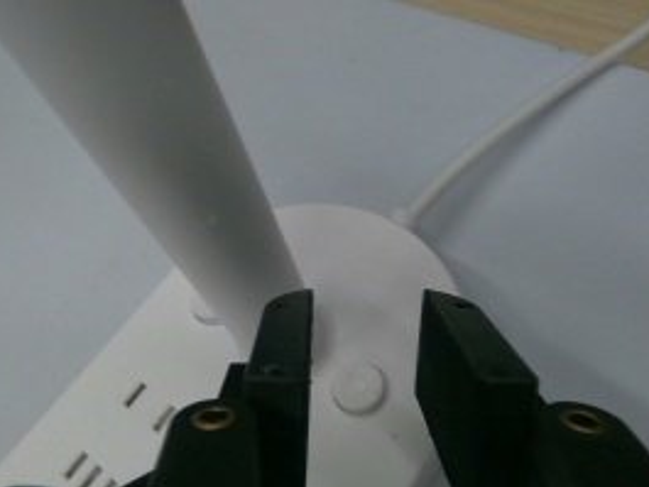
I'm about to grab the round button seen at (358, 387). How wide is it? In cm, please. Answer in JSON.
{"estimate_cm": 1.3}
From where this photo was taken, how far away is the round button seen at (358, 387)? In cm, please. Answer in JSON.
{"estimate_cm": 13.8}
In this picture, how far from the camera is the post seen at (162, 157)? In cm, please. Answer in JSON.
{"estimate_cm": 7.7}
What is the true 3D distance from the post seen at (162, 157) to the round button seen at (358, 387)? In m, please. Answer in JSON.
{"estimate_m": 0.082}
